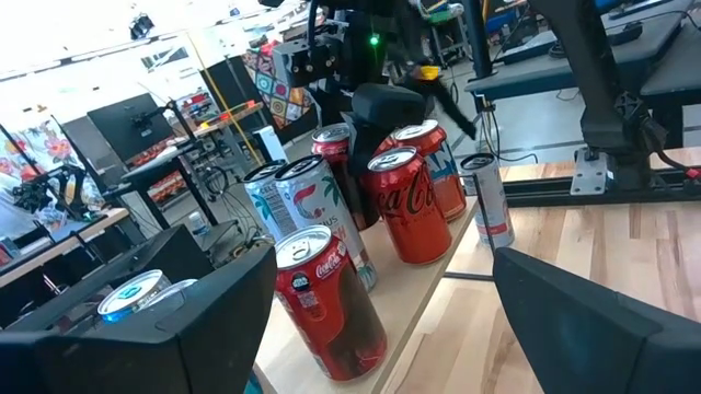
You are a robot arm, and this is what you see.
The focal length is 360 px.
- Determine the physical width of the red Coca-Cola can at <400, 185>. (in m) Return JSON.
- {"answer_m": 0.059}
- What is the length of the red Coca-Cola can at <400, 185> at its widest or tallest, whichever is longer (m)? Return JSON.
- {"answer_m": 0.128}
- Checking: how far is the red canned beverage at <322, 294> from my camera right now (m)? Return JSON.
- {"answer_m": 0.255}
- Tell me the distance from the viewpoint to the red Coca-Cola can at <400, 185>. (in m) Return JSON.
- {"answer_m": 0.354}
